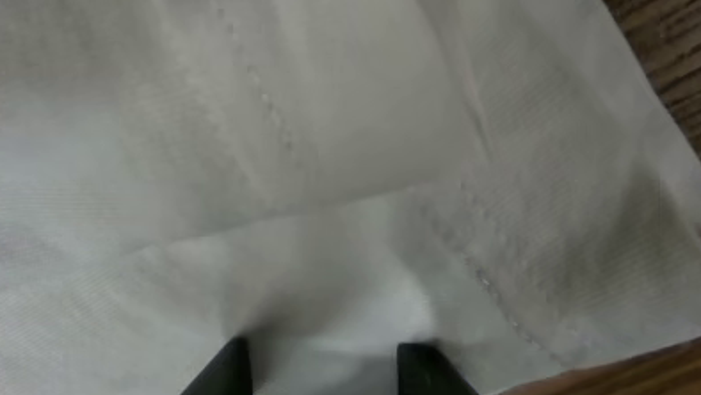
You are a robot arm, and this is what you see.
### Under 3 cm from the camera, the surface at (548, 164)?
no

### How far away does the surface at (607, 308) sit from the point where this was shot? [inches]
roughly 3.4 in

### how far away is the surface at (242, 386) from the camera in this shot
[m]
roughly 0.085 m

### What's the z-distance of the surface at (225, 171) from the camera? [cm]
roughly 8.2 cm

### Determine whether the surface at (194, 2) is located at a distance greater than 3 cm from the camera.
yes

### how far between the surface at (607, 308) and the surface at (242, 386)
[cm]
roughly 5.5 cm

